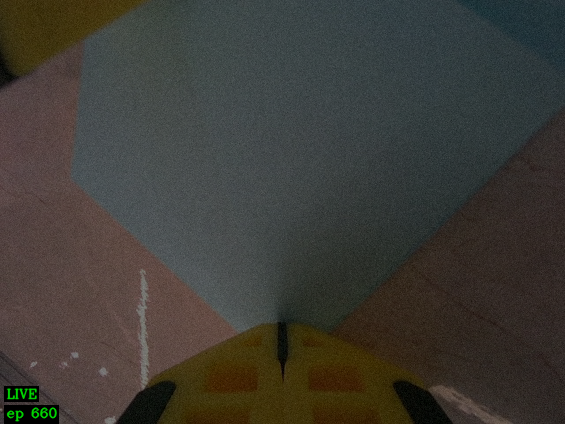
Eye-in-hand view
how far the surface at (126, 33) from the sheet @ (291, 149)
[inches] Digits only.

2.0

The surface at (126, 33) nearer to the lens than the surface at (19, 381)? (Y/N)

Y

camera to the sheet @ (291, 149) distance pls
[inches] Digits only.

2.9

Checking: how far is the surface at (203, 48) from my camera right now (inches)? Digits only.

2.9

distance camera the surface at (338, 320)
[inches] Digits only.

3.3

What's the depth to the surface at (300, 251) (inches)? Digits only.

3.2

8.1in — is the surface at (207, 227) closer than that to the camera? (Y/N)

Y

